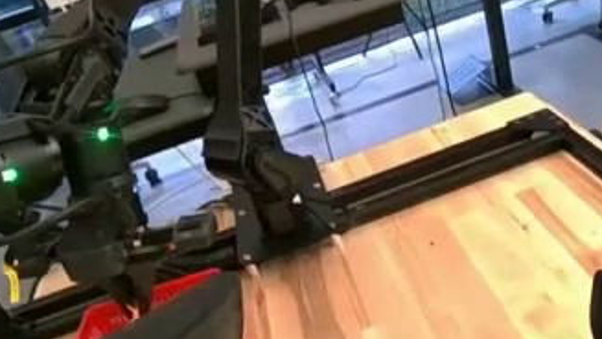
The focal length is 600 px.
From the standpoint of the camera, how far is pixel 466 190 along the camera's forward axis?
723 millimetres

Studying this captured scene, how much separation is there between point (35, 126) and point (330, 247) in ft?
1.137

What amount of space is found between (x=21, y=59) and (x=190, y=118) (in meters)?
0.545

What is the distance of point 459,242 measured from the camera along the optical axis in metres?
0.645

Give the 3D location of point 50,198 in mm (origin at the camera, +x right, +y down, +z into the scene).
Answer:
(-222, 26, 560)

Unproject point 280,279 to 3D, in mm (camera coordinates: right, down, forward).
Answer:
(-22, 129, 699)

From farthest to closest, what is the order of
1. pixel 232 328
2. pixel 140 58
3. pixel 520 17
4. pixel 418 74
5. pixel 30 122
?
1. pixel 520 17
2. pixel 418 74
3. pixel 140 58
4. pixel 30 122
5. pixel 232 328

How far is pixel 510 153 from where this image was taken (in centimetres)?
74.0

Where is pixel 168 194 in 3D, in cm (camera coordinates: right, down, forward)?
(-63.8, 12.6, 301.2)

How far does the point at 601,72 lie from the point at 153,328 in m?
3.007

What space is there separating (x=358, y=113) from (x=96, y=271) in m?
2.560

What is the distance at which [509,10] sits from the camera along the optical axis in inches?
141.53

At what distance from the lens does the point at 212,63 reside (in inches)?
42.82

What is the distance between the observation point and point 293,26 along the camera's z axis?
1.102m

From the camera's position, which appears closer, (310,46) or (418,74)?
(310,46)

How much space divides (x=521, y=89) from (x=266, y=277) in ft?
7.908

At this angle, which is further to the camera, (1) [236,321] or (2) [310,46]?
(2) [310,46]

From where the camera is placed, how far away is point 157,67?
1.392 m

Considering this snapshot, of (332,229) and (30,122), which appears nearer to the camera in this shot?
(30,122)

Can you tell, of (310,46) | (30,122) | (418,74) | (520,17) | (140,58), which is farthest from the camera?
(520,17)

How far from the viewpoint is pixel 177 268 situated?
2.394 feet

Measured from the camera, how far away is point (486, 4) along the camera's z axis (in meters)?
2.601

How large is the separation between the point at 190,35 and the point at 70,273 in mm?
749
